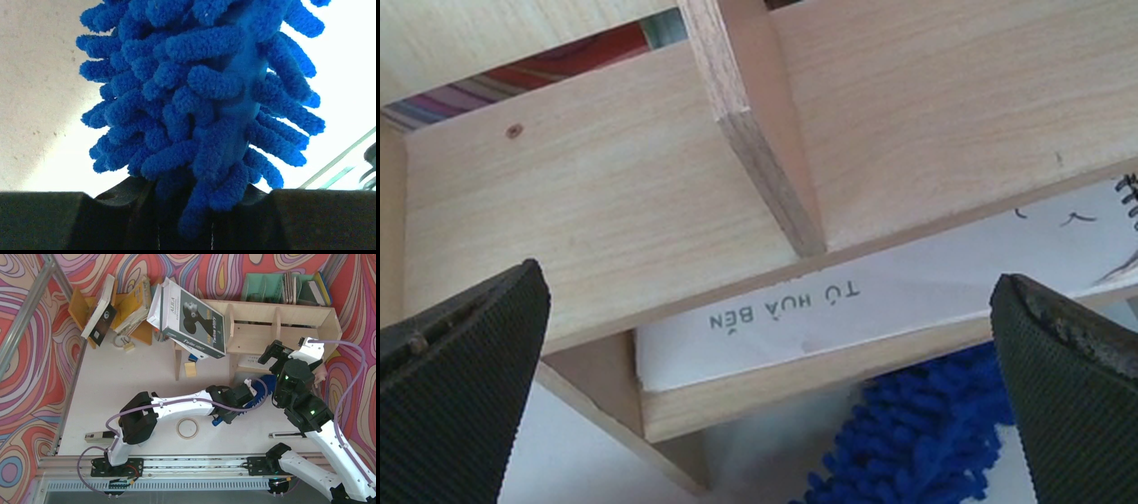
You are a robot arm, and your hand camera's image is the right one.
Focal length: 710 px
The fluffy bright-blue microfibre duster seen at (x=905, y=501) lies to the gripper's right.
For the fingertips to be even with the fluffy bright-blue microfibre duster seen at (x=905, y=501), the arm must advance 3.5 cm.
